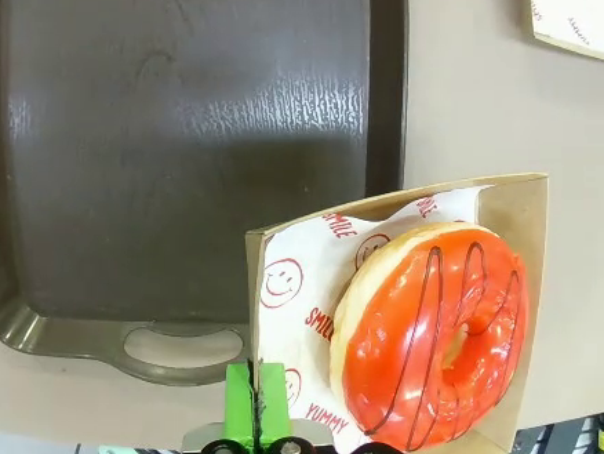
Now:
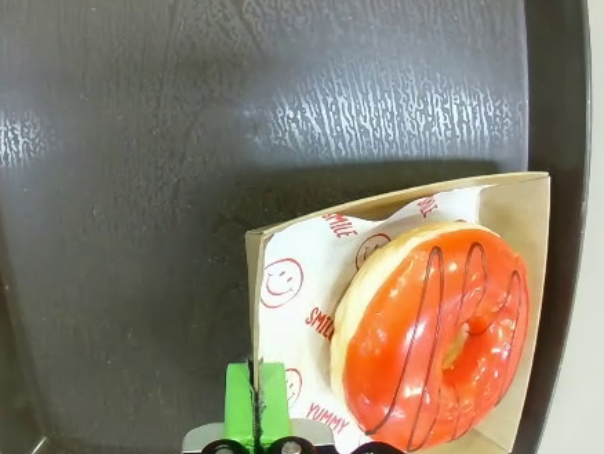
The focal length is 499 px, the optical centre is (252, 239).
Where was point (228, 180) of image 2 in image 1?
[163, 105]
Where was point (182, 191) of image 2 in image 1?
[134, 111]
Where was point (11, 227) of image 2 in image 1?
[18, 134]
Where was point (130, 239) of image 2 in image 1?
[98, 143]
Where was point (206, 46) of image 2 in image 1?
[155, 20]
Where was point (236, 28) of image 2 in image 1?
[174, 9]
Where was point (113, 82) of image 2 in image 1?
[95, 40]
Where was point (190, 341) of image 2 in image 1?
[133, 217]
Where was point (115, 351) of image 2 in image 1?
[81, 224]
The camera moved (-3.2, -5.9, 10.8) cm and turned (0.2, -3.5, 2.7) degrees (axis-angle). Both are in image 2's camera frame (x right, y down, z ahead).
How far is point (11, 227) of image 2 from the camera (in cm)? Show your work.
Same point in image 1: (18, 134)
Lens distortion: too large to triangulate
Depth by eye ≈ 21.8 cm
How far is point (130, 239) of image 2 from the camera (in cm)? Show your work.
Same point in image 1: (98, 143)
Lens distortion: too large to triangulate
Depth by eye ≈ 21.7 cm
